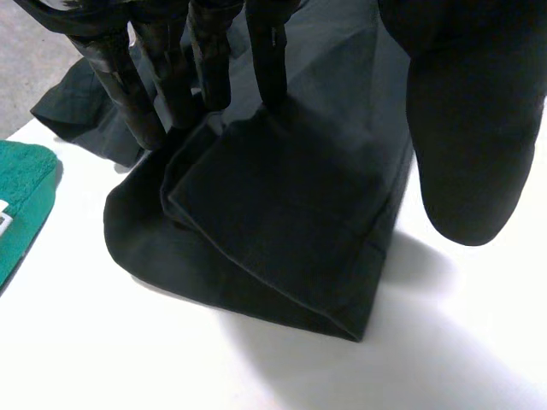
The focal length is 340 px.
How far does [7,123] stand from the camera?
0.62 metres

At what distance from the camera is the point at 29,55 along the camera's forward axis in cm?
60.9

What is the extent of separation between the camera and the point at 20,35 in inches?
23.34

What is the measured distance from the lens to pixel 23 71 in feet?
2.01
